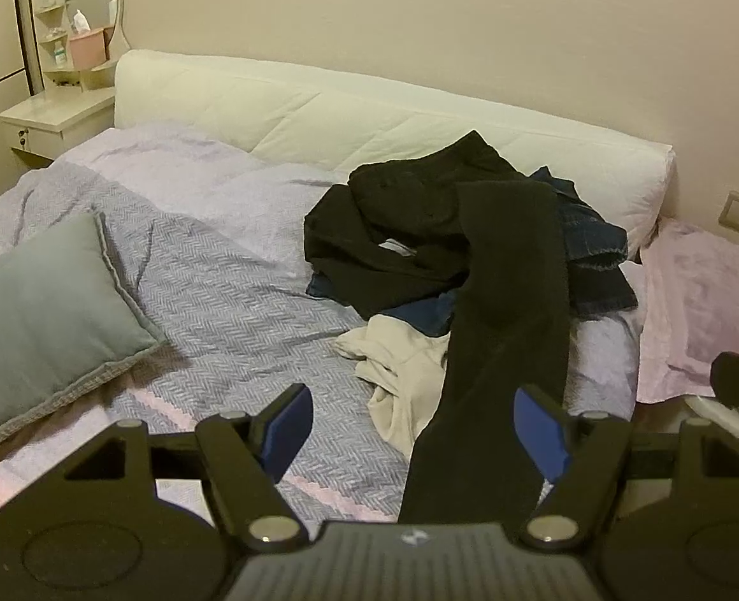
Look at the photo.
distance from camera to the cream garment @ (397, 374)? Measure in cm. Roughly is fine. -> 72 centimetres.
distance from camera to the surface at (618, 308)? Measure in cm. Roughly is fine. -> 87 centimetres.
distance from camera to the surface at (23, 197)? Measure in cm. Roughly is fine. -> 100 centimetres.
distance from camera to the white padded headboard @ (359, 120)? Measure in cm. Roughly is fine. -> 103 centimetres.
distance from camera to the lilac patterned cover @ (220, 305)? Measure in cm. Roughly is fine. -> 78 centimetres.
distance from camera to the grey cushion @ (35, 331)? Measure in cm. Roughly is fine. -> 60 centimetres.
